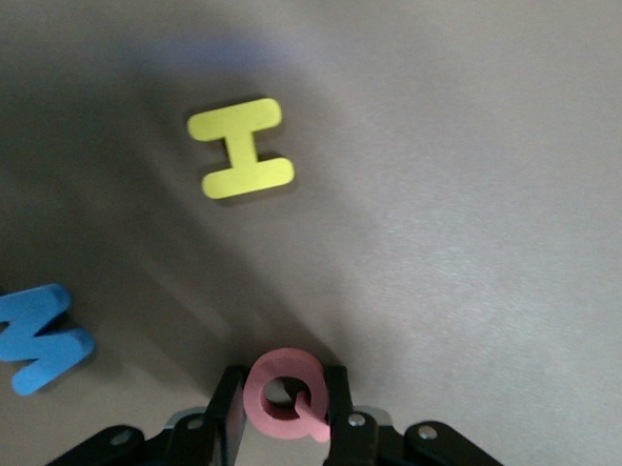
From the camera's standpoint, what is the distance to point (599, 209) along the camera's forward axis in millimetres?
150

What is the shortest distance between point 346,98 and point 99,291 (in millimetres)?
118

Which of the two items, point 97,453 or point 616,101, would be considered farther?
point 616,101

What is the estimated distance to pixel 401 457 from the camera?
0.106m

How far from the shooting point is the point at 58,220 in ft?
0.499

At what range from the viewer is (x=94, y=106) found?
0.484 ft

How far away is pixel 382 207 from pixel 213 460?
97 millimetres

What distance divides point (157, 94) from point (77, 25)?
0.120 ft

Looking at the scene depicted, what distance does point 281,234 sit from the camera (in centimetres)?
15.2

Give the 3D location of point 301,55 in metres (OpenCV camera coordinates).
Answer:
(-0.003, -0.063, 0.145)

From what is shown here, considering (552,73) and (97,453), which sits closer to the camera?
(97,453)

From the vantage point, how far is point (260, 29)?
0.145m

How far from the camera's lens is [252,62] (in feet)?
0.478

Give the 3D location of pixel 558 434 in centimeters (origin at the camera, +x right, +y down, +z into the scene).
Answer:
(9.9, 8.1, 15.9)

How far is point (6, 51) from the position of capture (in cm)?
14.6

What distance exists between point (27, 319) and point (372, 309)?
4.97 inches

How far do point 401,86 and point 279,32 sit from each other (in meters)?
0.048

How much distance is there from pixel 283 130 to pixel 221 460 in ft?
0.362

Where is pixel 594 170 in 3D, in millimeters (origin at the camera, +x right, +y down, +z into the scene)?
(104, -23, 149)

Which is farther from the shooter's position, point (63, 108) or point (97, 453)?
point (63, 108)

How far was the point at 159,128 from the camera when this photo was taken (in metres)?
0.148
